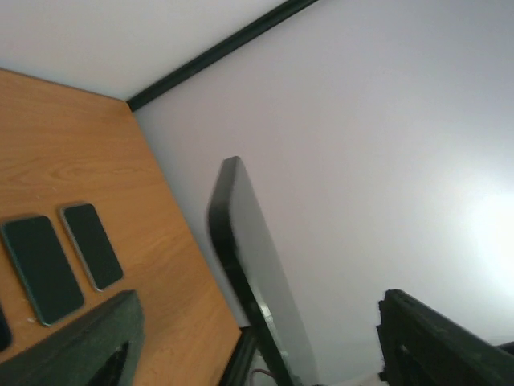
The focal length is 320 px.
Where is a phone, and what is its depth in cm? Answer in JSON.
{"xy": [38, 257], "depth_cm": 42.0}
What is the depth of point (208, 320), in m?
0.744
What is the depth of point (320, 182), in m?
0.831
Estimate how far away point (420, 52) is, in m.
0.744
